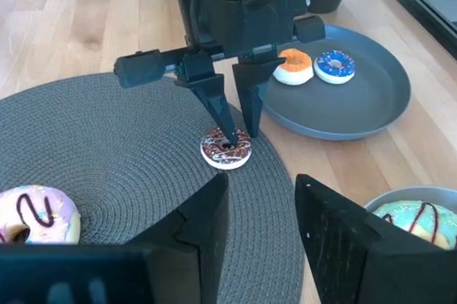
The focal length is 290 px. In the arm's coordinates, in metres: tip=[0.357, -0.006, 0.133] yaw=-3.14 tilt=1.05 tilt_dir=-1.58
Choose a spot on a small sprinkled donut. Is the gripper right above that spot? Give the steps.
Small sprinkled donut: at (293, 73)
Spot straight below the gripper: (249, 286)
Gap right in the image ~ 0.053 m
Gap up in the image ~ 0.218 m
Image right, in the arm's axes = (cos(yaw), sin(yaw)) = (cos(-3.14), sin(-3.14)) = (-1.000, -0.002)
Image up, in the arm's axes = (-sin(yaw), cos(yaw)) = (0.002, -1.000)
Move = gap right * image right + gap up * image up = 0.053 * (-1.000, -0.002) + 0.218 * (0.002, -1.000) = (-0.053, -0.218) m
New position = tip + move = (0.357, -0.006) + (-0.053, -0.218) = (0.304, -0.224) m
Length of the move = sqrt((-0.053)**2 + (-0.218)**2) = 0.224 m
Lined up (within 0.02 m)? 0.224 >= 0.02, so no
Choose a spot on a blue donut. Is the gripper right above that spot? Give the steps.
Blue donut: at (340, 71)
Spot straight below the gripper: (249, 286)
Gap right in the image ~ 0.112 m
Gap up in the image ~ 0.230 m
Image right, in the arm's axes = (cos(yaw), sin(yaw)) = (cos(-3.14), sin(-3.14)) = (-1.000, -0.002)
Image up, in the arm's axes = (-sin(yaw), cos(yaw)) = (0.002, -1.000)
Move = gap right * image right + gap up * image up = 0.112 * (-1.000, -0.002) + 0.230 * (0.002, -1.000) = (-0.112, -0.230) m
New position = tip + move = (0.357, -0.006) + (-0.112, -0.230) = (0.245, -0.236) m
Length of the move = sqrt((-0.112)**2 + (-0.230)**2) = 0.256 m
Lined up (within 0.02 m)? 0.256 >= 0.02, so no
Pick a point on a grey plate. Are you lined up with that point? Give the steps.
Grey plate: at (330, 112)
Spot straight below the gripper: (249, 286)
Gap right in the image ~ 0.094 m
Gap up in the image ~ 0.178 m
Image right, in the arm's axes = (cos(yaw), sin(yaw)) = (cos(-3.14), sin(-3.14)) = (-1.000, -0.002)
Image up, in the arm's axes = (-sin(yaw), cos(yaw)) = (0.002, -1.000)
Move = gap right * image right + gap up * image up = 0.094 * (-1.000, -0.002) + 0.178 * (0.002, -1.000) = (-0.094, -0.178) m
New position = tip + move = (0.357, -0.006) + (-0.094, -0.178) = (0.263, -0.184) m
Length of the move = sqrt((-0.094)**2 + (-0.178)**2) = 0.201 m
Lined up (within 0.02 m)? 0.201 >= 0.02, so no
